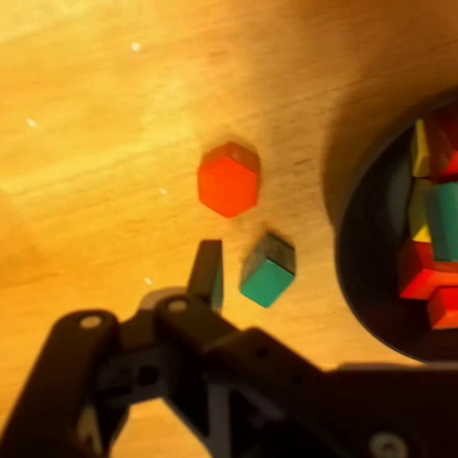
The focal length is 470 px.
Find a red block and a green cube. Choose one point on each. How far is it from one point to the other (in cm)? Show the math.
Red block: pixel (455, 307), depth ~ 27.3 cm
Green cube: pixel (268, 269), depth ~ 28.4 cm
Offset in the image plane ~ 11.1 cm
Depth offset = 28.4 - 27.3 = 1.1 cm
Distance = sqrt(offset in the image plane**2 + depth offset**2) = sqrt(11.1**2 + 1.1**2) = 11.2 cm
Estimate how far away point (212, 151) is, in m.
0.286
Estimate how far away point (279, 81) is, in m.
0.268
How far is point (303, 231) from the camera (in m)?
0.310
